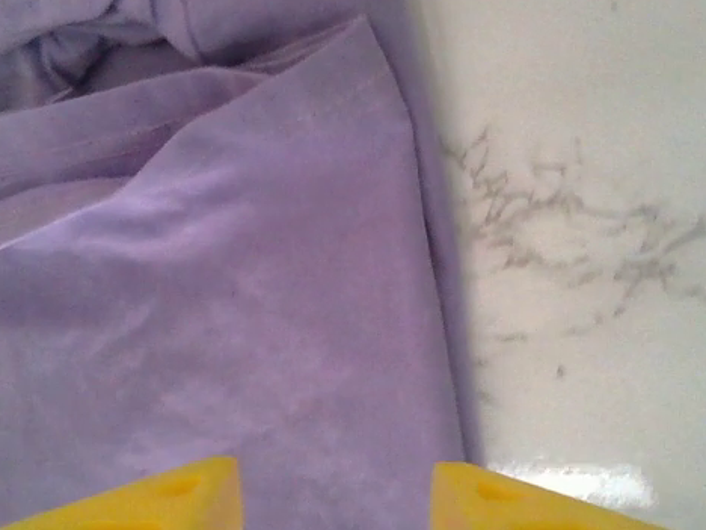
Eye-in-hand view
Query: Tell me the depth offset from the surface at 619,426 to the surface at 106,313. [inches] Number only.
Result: 1.7
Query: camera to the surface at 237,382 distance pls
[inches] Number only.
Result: 8.1
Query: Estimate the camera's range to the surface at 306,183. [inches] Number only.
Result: 7.1
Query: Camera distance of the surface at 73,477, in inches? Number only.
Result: 8.9
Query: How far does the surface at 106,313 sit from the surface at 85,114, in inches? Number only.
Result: 3.0
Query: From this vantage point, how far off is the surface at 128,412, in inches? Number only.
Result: 8.5
